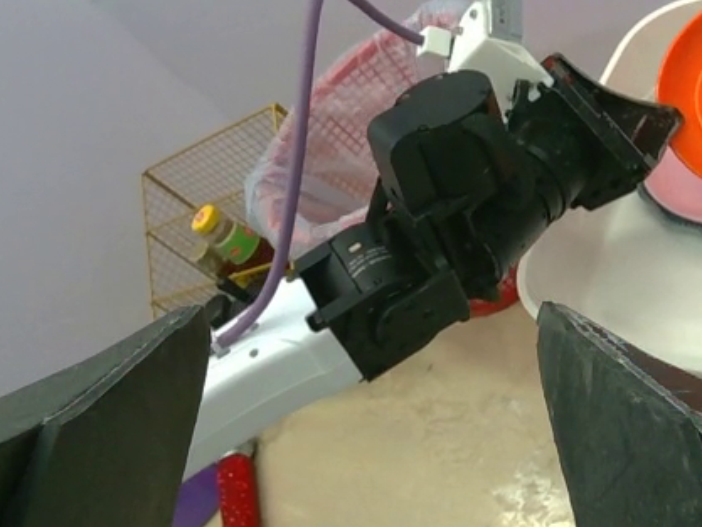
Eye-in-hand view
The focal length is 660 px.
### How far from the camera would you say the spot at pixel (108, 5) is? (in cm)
Looks like 92.5 centimeters.

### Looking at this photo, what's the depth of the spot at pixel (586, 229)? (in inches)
The camera is 24.2 inches from the spot at pixel (586, 229).

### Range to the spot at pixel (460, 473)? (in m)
0.599 meters from the camera.

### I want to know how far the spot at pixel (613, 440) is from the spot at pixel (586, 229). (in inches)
About 21.6 inches, straight-line.

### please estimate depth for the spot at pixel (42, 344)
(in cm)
I'd say 84.0 centimeters.

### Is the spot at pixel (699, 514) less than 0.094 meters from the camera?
yes

